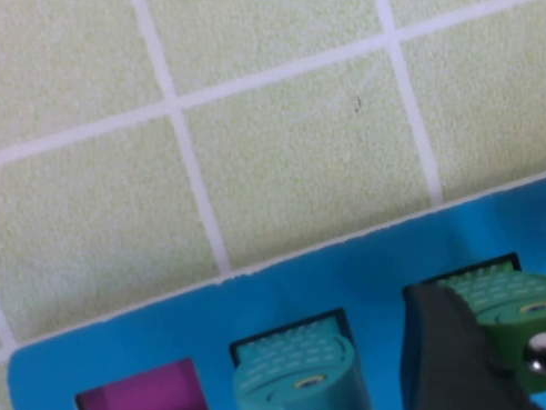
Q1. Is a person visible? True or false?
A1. False.

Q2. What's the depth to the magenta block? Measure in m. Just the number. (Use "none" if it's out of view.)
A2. 0.140

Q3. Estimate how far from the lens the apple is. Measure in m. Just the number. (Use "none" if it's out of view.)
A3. none

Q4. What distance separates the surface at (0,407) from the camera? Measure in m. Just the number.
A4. 0.143

